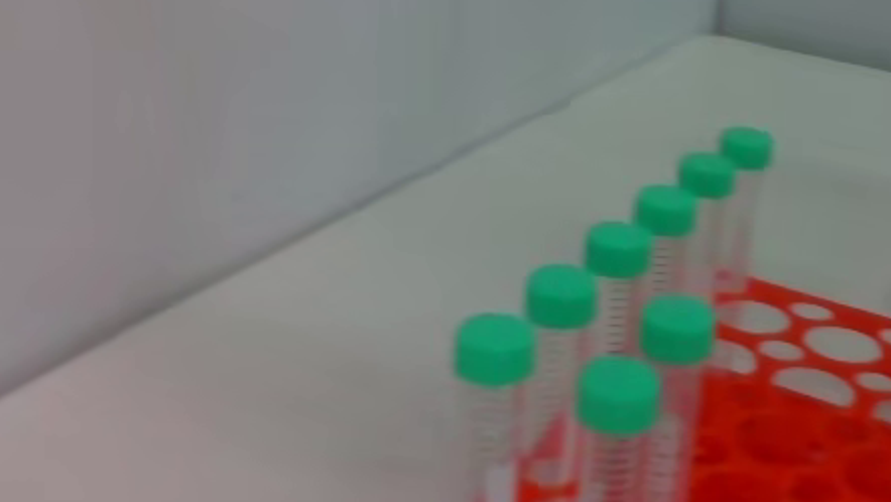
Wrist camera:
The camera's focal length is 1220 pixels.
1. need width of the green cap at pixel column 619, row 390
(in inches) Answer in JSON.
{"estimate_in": 0.7}
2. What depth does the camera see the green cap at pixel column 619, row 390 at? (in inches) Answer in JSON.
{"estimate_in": 11.6}
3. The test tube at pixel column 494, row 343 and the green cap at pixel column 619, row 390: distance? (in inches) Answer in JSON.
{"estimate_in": 1.4}
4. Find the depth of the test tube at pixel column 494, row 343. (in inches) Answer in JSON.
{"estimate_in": 12.3}
